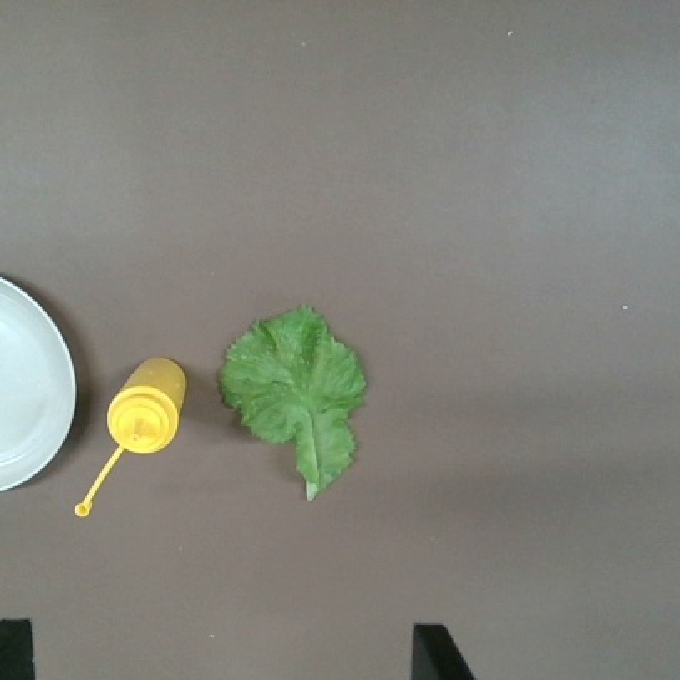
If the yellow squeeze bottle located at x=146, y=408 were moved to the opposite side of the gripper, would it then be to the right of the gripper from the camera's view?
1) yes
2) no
1
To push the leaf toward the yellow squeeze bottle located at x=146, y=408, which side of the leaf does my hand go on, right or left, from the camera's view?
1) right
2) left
1
